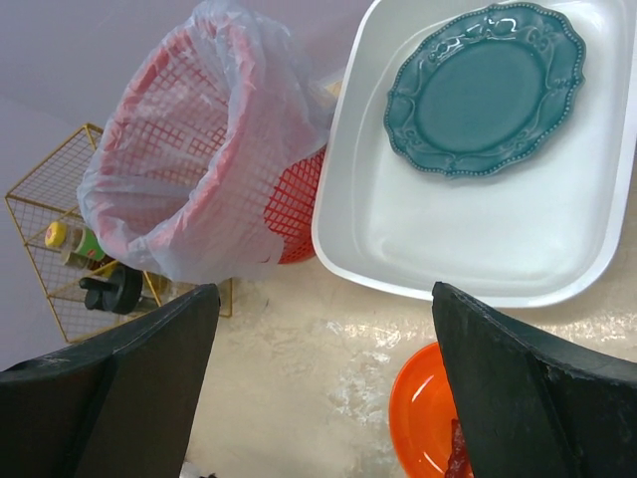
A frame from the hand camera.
<question>Check the photo: how much farther is the spot at pixel x=20, y=133 than the teal plate located at x=488, y=90? No need to be exact.</question>
<answer>29 cm</answer>
<question>how far away is the white tub located at x=398, y=229 from the spot at pixel x=20, y=133
No need to be exact.</question>
<answer>72 cm</answer>
<question>Could you estimate how far the white tub located at x=398, y=229 is from the camera? No need to be exact.</question>
<answer>45 cm</answer>
<question>Is the spot at pixel x=390, y=32 further back in the scene than the spot at pixel x=505, y=87?</question>
<answer>yes</answer>
<question>The spot at pixel x=105, y=386 to the teal plate located at x=488, y=90, how far? No need to be exact.</question>
<answer>45 cm</answer>
